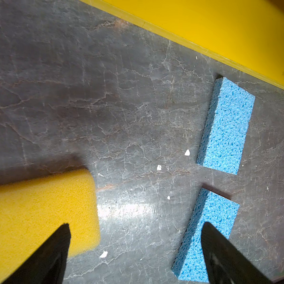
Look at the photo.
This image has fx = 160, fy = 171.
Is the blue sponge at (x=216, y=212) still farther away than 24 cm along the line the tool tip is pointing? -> no
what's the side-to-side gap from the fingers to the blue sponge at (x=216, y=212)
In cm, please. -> right 12.2 cm
